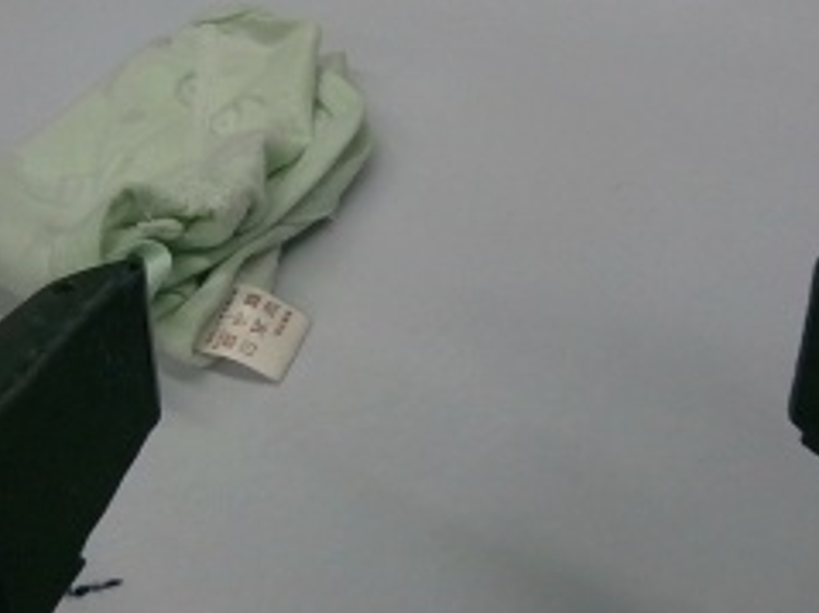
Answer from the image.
The span of the small white care label from edge to edge is 2.0 cm.
